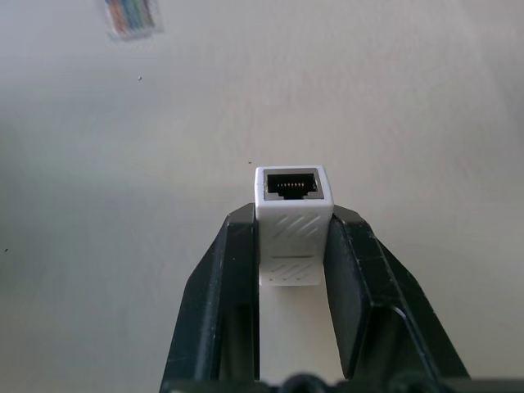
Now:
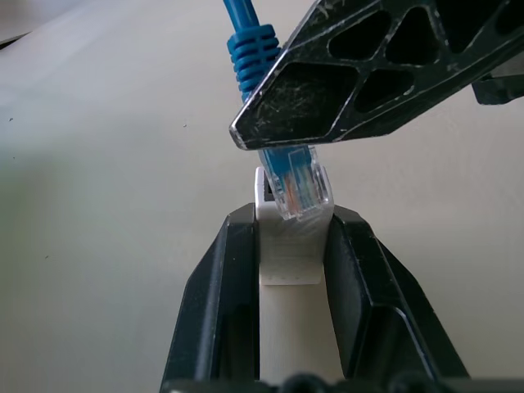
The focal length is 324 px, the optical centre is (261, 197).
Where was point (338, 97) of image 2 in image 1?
moved
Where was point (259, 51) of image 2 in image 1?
moved
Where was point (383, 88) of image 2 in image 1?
moved
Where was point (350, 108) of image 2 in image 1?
moved
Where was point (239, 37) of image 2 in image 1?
moved
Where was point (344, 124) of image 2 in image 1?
moved
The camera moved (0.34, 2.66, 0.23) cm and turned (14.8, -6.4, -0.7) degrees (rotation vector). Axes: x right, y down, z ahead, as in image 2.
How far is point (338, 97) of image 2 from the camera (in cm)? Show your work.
Match in image 1: it moved, so can't triangulate
Estimated depth ≈ 6.0 cm
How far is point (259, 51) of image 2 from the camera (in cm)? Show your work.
Match in image 1: it moved, so can't triangulate
Estimated depth ≈ 6.6 cm
